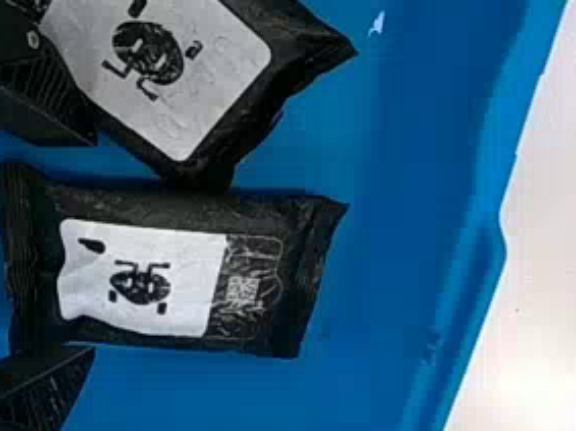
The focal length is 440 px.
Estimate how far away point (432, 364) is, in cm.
17.7
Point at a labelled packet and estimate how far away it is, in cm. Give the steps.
Position in the image: (151, 269)
Edges: (4, 255), (318, 291)
Span in pixels = √((318 − 4)² + (291 − 255)²) = 316 px
Physical span ≈ 13.9 cm
Distance = focal length × physical span ÷ span in pixels = 440 × 13.9 ÷ 316 = 19.4 cm
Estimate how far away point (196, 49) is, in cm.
15.2
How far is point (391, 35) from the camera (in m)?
0.182
